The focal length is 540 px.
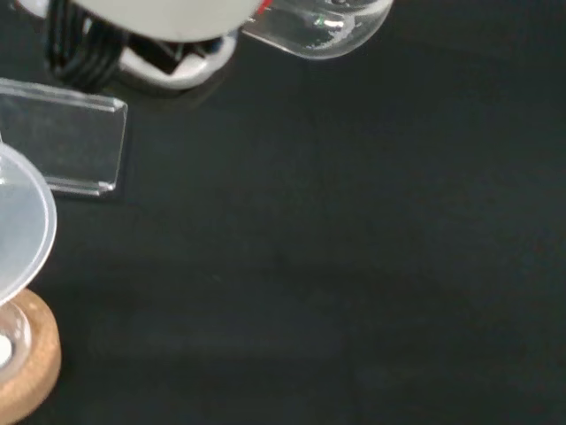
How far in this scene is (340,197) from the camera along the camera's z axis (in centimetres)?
48.5

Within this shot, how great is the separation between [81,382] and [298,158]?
0.865ft

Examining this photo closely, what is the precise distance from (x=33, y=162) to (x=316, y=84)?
0.290 metres

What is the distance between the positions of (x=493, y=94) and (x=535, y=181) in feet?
0.440

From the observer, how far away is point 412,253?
1.533ft

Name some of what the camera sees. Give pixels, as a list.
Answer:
- weighing funnel (326, 21)

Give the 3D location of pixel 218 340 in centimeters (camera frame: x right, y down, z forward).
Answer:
(-4.7, 8.9, 37.8)

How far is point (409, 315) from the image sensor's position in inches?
16.92

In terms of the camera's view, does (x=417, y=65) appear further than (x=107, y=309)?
Yes

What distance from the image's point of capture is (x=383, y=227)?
1.562 ft

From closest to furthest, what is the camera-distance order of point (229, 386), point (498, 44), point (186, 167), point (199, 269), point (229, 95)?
point (229, 386) < point (199, 269) < point (186, 167) < point (229, 95) < point (498, 44)

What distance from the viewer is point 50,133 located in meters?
0.448

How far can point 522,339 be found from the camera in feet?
1.461

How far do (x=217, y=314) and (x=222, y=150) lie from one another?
161 mm

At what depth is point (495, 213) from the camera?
20.71 inches

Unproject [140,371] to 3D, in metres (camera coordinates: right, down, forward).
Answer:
(-0.094, 0.103, 0.353)

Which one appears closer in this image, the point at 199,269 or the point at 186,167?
the point at 199,269

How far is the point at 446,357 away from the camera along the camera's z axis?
0.417 m
